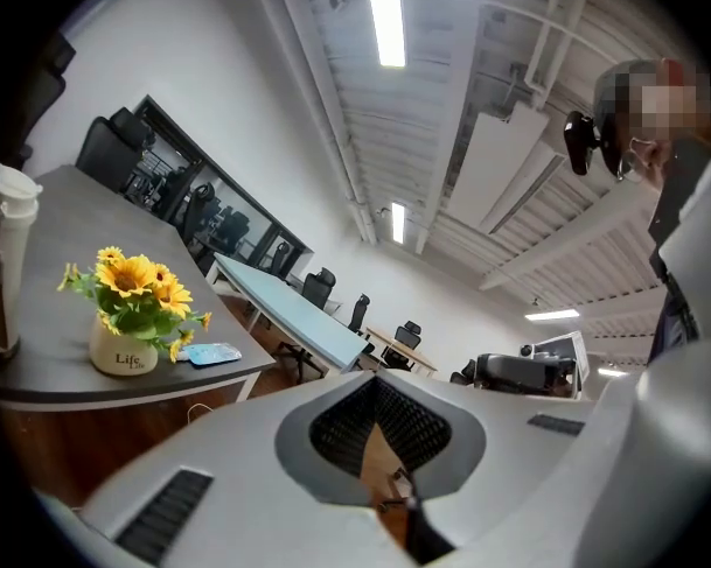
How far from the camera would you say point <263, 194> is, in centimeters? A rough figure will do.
approx. 202cm
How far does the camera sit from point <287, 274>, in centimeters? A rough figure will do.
approx. 364cm
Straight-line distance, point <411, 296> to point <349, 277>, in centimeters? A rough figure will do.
approx. 147cm
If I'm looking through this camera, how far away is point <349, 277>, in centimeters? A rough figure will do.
approx. 407cm
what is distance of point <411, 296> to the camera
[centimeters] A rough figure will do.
approx. 366cm
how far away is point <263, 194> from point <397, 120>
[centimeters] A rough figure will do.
approx. 187cm
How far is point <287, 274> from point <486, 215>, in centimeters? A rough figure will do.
approx. 361cm
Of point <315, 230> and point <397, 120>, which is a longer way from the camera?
point <315, 230>
